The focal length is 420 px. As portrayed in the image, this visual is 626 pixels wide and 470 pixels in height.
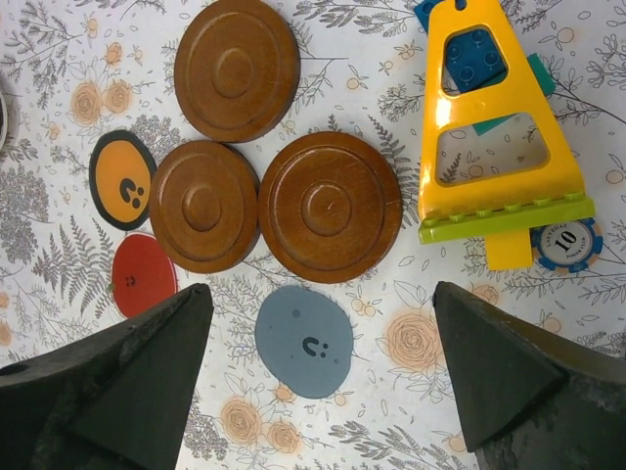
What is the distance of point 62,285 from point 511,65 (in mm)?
447

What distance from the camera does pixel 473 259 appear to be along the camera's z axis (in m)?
0.279

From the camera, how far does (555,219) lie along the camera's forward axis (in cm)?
23.1

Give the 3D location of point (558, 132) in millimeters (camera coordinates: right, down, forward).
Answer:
(138, -57, 232)

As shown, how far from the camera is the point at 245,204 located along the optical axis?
0.333m

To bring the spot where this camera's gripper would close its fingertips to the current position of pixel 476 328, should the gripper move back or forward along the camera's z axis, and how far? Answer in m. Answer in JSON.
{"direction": "back", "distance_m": 0.041}

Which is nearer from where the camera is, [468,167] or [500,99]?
[500,99]

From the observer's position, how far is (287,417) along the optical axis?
0.345m

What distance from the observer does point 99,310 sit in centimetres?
42.1

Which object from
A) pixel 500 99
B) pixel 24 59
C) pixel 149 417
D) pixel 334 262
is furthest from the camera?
pixel 24 59

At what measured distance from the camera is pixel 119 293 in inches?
15.99

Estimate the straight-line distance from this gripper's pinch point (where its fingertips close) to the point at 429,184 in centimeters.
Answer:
14.5

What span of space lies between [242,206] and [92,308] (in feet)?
0.688

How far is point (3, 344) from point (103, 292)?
17.7 centimetres

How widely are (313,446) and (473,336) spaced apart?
271mm

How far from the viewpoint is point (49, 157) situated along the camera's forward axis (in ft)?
1.419

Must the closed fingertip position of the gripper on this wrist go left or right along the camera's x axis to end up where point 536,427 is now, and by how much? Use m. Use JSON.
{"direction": "right", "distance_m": 0.038}

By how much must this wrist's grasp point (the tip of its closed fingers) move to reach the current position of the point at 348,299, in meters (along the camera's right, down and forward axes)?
(0.023, 0.028, 0.167)

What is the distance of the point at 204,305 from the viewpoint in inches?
5.66

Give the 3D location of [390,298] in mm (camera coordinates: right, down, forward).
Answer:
(56, 45, 303)

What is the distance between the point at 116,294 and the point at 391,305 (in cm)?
26.6

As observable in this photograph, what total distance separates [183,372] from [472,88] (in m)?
0.229

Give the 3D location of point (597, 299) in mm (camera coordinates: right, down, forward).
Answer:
(174, 39, 252)

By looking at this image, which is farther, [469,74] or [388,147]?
[388,147]

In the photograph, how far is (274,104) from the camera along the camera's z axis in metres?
0.318

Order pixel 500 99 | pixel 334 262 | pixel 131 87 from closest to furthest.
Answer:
1. pixel 500 99
2. pixel 334 262
3. pixel 131 87

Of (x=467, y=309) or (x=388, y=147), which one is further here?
(x=388, y=147)
